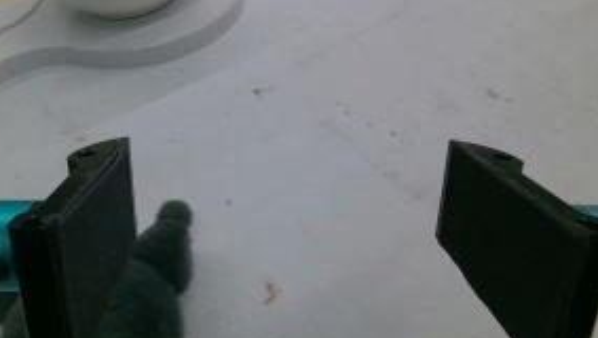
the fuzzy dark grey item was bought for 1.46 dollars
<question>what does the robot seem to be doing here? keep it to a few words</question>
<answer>maybe reaching for the fuzzy dark grey thing</answer>
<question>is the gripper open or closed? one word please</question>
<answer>open</answer>
<question>What is the distance between the surface at 110,163 and the surface at 260,195, measured point to point, in inches?</question>
<answer>~6 in</answer>
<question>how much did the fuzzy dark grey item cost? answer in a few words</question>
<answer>1.46 dollars</answer>
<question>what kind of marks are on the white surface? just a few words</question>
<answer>small brownish specks and smudges</answer>
<question>What's the camera depth reading for the small grey plush toy at pixel 140,313, in inches?</question>
<answer>~6 in</answer>
